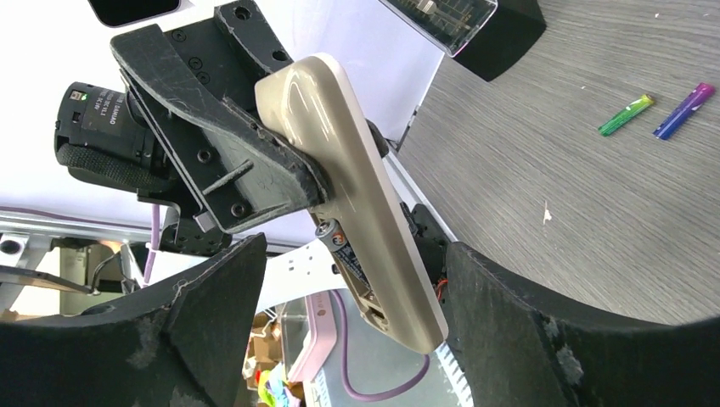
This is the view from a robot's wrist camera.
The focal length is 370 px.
Input: Which way, right or left, is the wrong direction to pan the camera to centre the green battery seen at (631, 110)?
Options: right | left
Output: left
Input: Should the operator aim the camera further left or right to push the green battery seen at (631, 110) out of the frame sooner?
Options: left | right
Output: left
